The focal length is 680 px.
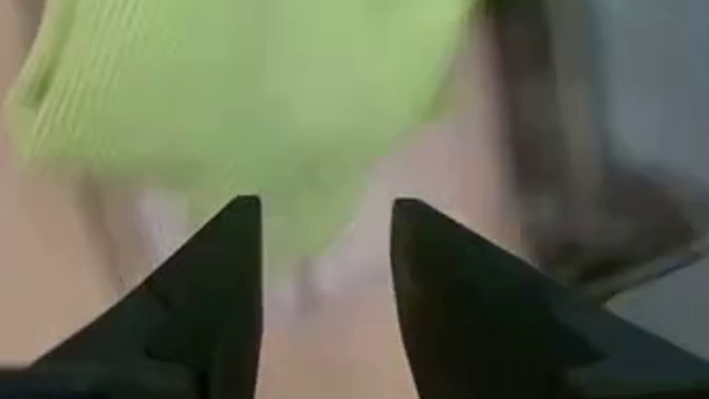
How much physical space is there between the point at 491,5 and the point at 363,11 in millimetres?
85

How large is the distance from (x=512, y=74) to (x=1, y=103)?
195 millimetres

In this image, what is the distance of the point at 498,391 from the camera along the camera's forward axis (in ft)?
0.244

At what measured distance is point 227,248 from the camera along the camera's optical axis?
0.292ft

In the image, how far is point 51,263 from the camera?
0.241 meters

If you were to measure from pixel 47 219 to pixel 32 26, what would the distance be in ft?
0.226

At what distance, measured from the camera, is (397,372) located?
1.005 feet

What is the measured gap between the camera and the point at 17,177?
22.8 centimetres

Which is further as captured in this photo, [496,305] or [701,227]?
[701,227]

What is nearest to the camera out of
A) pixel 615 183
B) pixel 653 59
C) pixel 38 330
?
pixel 38 330

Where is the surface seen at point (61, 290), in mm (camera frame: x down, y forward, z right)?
(34, 245, -108)

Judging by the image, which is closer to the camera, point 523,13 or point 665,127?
point 523,13

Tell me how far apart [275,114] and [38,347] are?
130mm

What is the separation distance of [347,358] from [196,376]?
0.773 feet

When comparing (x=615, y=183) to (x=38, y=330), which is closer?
(x=38, y=330)

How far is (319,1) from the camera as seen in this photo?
0.667 ft

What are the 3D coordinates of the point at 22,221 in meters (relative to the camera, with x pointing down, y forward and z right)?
(0.008, 0.233, -0.119)

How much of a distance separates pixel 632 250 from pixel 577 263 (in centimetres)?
2.1

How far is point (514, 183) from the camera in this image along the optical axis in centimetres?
29.9

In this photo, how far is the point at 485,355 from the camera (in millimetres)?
77

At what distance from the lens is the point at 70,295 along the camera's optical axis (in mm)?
246

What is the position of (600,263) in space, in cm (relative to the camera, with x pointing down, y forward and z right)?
(2.4, 28.9, 9.5)

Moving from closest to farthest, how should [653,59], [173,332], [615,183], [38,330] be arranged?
[173,332] → [38,330] → [615,183] → [653,59]
